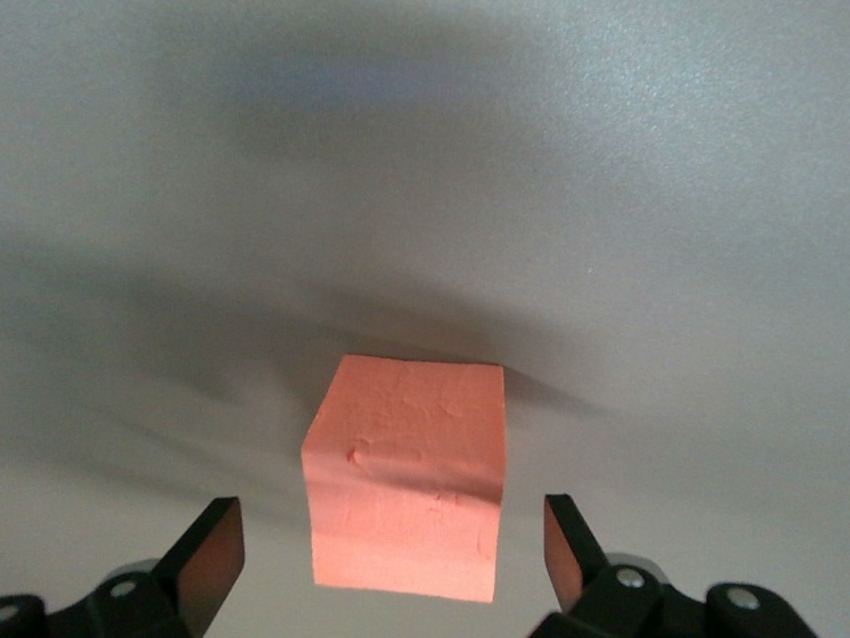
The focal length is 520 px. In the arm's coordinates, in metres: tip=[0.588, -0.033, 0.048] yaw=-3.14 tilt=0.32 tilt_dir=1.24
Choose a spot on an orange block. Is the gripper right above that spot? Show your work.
Orange block: at (409, 475)
Where the gripper would land: (394, 508)
Gap right in the image ≈ 0.006 m
Gap up in the image ≈ 0.022 m
Image right, in the arm's axes = (cos(yaw), sin(yaw)) = (cos(-3.14), sin(-3.14)) = (-1.000, -0.002)
Image up, in the arm's axes = (-sin(yaw), cos(yaw)) = (0.002, -1.000)
Move = gap right × image right + gap up × image up = 0.006 × (-1.000, -0.002) + 0.022 × (0.002, -1.000) = (-0.006, -0.022) m
Goal = tip + move = (0.588, -0.033) + (-0.006, -0.022) = (0.582, -0.055) m
Distance to move = √((-0.006)² + (-0.022)²) = 0.023 m
Lined up (within 0.02 m)? 0.023 ≥ 0.02, so no
